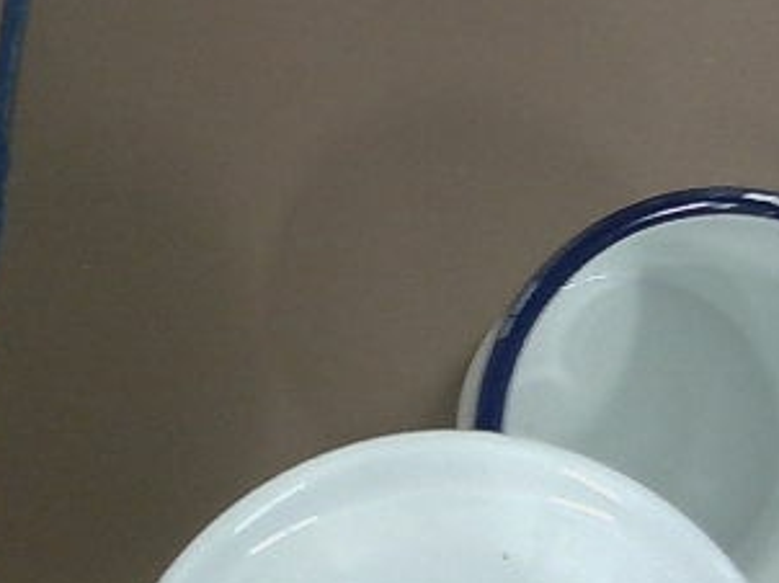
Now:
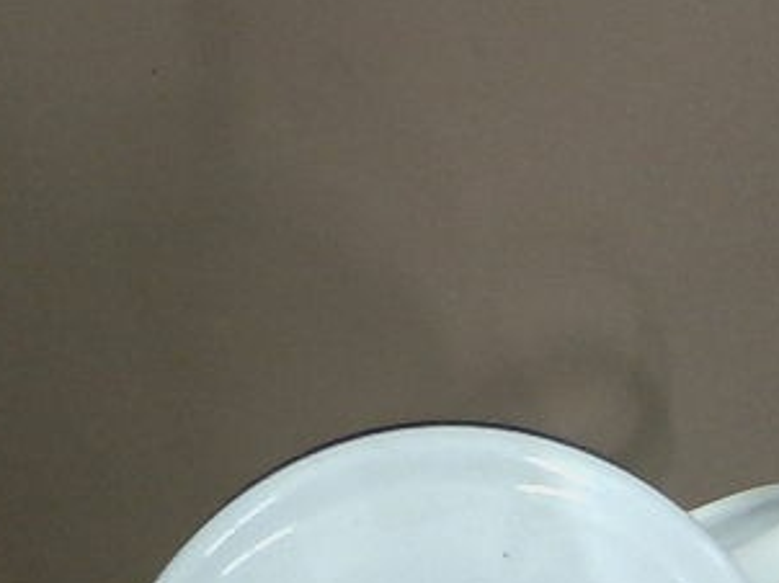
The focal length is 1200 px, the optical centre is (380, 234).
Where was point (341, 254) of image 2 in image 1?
[566, 119]
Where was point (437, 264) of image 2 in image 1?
[641, 133]
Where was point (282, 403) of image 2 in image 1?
[514, 233]
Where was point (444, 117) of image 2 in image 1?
[651, 20]
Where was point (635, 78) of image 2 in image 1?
out of view
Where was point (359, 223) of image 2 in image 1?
[581, 96]
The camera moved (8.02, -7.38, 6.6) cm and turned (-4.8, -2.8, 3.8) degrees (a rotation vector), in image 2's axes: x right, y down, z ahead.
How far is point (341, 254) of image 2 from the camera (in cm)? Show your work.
Same point in image 1: (566, 119)
Lens distortion: small
Corrected for the turn = (566, 119) rotated by (4.8, 2.8, -3.8) degrees = (618, 1)
Shift in x = 618 − 341 = 277 px
Pixels from centre = 618 − 380 = 238 px
Depth = (focal length × move right − pixels from centre × move ahead) / shift = (1200 × 8.02 − 238 × 6.6) / 277 = (9624 − 1570.8) / 277 = 8053.2 / 277 = 29.1 cm
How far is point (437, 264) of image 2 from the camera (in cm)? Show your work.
Same point in image 1: (641, 133)
Lens distortion: small
Corrected for the turn = (641, 133) rotated by (4.8, 2.8, -3.8) degrees = (696, 9)
Shift in x = 696 − 437 = 259 px
Pixels from centre = 696 − 380 = 316 px
Depth = (focal length × move right − pixels from centre × move ahead) / shift = (1200 × 8.02 − 316 × 6.6) / 259 = (9624 − 2085.6) / 259 = 7538.4 / 259 = 29.1 cm
